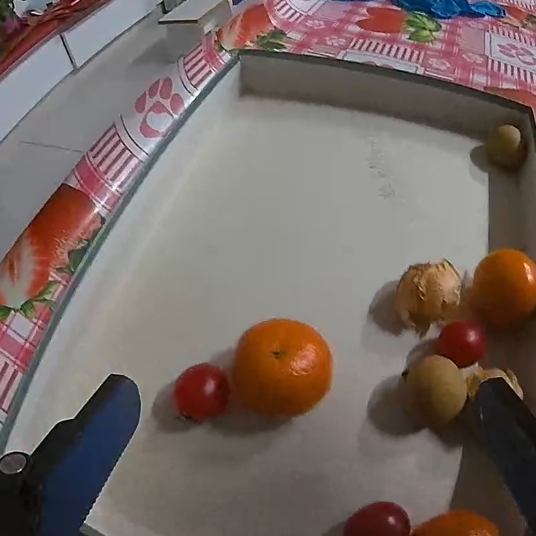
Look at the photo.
Judging by the image, how wide do you think the orange at x=284, y=363 is in cm?
=> 3.8
So which is further, the white tray or the orange at x=284, y=363?
=> white tray
What distance is the red tomato at x=200, y=389 from the camera at in cm?
=> 15.0
